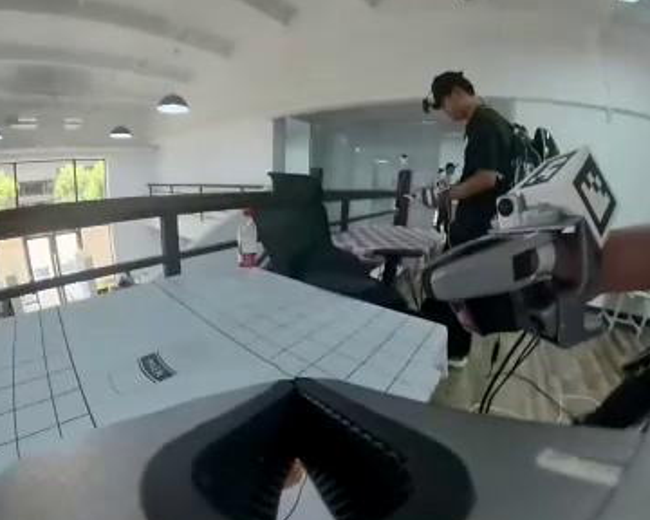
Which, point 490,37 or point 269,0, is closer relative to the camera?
point 490,37

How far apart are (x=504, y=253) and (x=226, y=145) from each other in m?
5.471

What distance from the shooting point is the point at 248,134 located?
4.481 meters

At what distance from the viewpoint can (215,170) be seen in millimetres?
5045

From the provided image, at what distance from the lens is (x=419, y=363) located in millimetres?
532

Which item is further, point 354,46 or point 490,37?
point 354,46

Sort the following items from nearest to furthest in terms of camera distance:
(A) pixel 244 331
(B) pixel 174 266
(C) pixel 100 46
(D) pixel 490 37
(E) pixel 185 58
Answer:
1. (A) pixel 244 331
2. (B) pixel 174 266
3. (D) pixel 490 37
4. (C) pixel 100 46
5. (E) pixel 185 58

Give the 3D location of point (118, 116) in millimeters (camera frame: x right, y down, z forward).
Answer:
(-4493, -3222, 4556)

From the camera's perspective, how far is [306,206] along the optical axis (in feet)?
4.413

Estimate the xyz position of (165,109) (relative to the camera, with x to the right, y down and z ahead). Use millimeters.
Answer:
(-2493, -2436, 3541)

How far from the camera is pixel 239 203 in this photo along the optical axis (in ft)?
3.576

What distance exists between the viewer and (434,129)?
3.831m

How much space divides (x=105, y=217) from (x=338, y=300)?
0.776m

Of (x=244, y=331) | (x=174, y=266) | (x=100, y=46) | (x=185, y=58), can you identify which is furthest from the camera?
(x=185, y=58)

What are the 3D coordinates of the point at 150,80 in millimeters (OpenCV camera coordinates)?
(-3460, -3721, 4245)

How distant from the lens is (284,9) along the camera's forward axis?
3220 mm

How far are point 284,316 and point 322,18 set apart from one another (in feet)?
15.310

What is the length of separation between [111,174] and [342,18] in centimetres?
549.7

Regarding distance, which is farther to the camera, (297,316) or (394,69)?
(394,69)

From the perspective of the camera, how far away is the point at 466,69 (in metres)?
2.690

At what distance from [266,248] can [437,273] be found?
0.991 meters

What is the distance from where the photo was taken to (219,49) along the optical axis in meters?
3.946

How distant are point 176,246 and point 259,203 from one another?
1.316 feet
